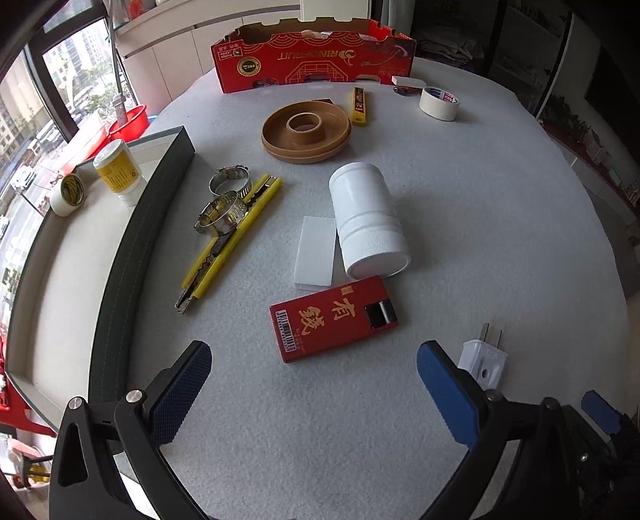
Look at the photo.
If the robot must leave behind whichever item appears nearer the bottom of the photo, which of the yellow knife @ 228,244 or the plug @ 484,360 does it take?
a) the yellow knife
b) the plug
a
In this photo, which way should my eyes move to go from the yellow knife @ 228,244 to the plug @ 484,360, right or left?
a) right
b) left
a
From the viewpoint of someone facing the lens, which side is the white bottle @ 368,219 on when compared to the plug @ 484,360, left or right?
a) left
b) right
b
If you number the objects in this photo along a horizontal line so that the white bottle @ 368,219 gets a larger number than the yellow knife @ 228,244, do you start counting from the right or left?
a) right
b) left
b
